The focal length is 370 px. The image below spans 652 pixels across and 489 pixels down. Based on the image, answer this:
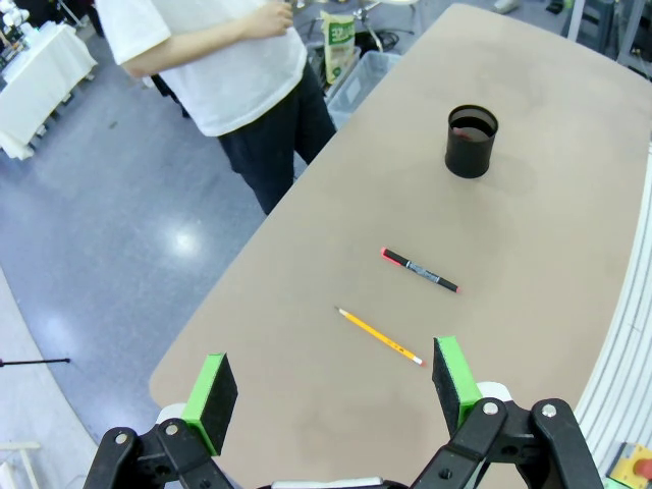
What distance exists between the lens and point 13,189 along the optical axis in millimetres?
2598

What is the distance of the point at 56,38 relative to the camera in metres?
2.399

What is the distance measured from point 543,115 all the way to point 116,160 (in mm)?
2581

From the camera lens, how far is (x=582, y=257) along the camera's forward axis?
503mm

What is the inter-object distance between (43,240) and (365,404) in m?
2.746

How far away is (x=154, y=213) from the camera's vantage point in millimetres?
1984

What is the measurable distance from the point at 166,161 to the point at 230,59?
5.440 feet

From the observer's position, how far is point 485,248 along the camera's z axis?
0.548 metres

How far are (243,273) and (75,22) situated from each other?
6.499 m

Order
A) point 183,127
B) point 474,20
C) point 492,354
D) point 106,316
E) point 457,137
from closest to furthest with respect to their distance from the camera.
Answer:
point 492,354 < point 457,137 < point 474,20 < point 106,316 < point 183,127

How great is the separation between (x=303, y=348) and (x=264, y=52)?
633 mm

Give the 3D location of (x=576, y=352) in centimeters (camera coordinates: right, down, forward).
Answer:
(37.0, 15.1, 44.9)

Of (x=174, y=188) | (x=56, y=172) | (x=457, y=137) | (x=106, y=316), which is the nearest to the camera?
(x=457, y=137)

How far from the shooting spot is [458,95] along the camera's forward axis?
686 millimetres

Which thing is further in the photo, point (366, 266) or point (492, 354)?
point (366, 266)

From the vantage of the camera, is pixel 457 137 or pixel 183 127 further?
pixel 183 127

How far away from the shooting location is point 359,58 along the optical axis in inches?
77.55

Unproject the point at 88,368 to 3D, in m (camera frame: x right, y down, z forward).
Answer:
(-1.315, 0.642, 1.667)

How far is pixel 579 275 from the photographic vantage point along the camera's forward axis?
49.3 centimetres

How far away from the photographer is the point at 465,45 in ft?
2.453

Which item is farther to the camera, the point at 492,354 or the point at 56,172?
the point at 56,172

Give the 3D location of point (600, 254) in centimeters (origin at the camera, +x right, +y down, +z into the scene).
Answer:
(45.2, 0.4, 49.6)

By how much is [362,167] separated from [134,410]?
160.9 cm
